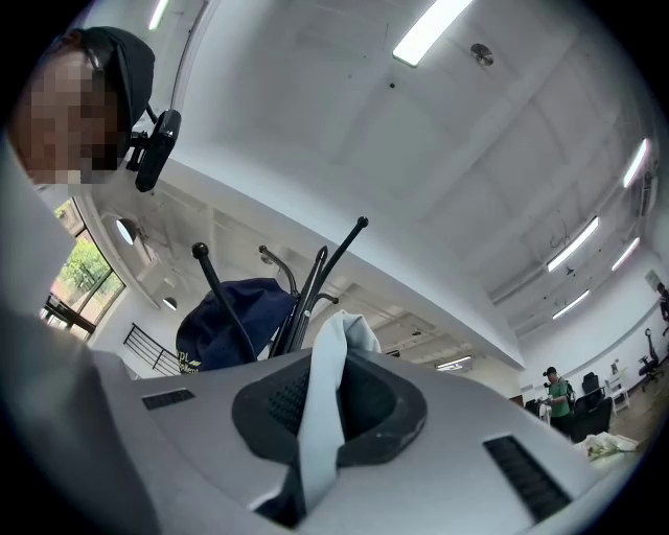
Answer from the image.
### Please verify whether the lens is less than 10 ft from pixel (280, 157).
Yep.

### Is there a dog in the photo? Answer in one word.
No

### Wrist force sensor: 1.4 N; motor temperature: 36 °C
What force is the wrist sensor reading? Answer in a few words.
1.4 N

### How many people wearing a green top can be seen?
One person wearing a green top can be seen.

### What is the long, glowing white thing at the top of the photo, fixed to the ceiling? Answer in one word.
Light

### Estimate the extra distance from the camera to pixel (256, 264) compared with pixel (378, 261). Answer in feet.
7.3 ft.

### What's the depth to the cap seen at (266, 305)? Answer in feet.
0.8 ft.

